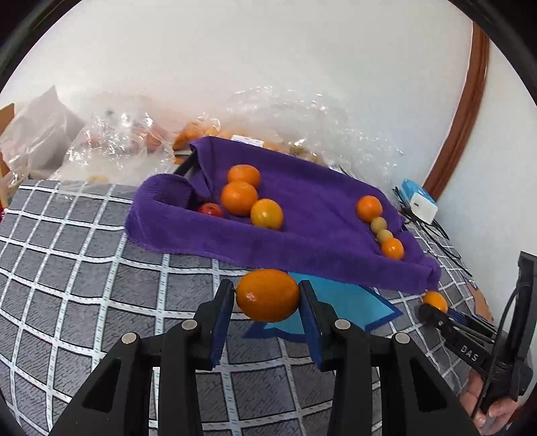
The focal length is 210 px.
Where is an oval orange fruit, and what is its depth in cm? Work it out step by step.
Location: (265, 214)
Edge pixels: (251, 210), (283, 216)
Size in the image = √((283 - 251)² + (216 - 210)²) = 33 px
Real size ≈ 3.2 cm
Depth = focal length · real size / size in the image = 210 · 3.2 / 33 = 20.4 cm
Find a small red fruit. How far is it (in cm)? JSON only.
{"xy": [209, 208], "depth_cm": 18.6}
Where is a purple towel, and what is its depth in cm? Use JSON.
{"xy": [310, 194], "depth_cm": 30.1}
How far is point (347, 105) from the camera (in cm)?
39.4
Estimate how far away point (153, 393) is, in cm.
8.0
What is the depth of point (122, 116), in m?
0.219
